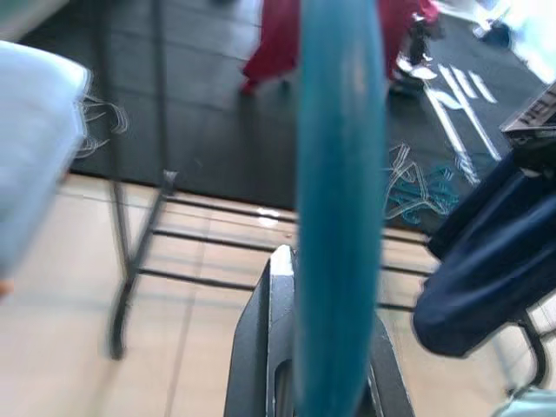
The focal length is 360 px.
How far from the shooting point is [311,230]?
0.071m

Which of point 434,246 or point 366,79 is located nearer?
point 366,79

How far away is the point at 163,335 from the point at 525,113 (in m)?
0.799

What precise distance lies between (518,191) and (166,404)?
0.764 metres

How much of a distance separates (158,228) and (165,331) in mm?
275

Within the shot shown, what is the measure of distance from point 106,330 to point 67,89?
552 millimetres

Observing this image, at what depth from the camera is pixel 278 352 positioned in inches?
3.16

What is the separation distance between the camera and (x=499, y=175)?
61.3 centimetres

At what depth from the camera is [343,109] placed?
66mm

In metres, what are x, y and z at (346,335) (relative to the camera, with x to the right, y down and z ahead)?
(0.014, 0.027, 0.071)

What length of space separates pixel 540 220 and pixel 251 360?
1.933 feet

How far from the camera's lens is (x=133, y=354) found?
744 millimetres

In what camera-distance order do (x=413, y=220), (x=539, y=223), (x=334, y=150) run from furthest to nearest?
1. (x=413, y=220)
2. (x=539, y=223)
3. (x=334, y=150)

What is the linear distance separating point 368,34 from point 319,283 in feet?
0.162

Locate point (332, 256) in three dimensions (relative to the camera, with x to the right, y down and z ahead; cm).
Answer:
(1.1, 1.1, 6.8)

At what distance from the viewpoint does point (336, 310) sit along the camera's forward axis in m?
0.070

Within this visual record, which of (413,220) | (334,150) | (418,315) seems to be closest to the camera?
(334,150)

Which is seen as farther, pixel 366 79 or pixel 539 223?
pixel 539 223

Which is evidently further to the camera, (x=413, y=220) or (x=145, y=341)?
(x=413, y=220)

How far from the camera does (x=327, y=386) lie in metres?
0.073

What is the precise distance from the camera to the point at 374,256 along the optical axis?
0.071 metres

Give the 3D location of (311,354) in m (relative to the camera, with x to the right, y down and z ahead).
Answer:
(0.007, 0.033, 0.074)

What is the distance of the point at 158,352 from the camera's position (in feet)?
2.487
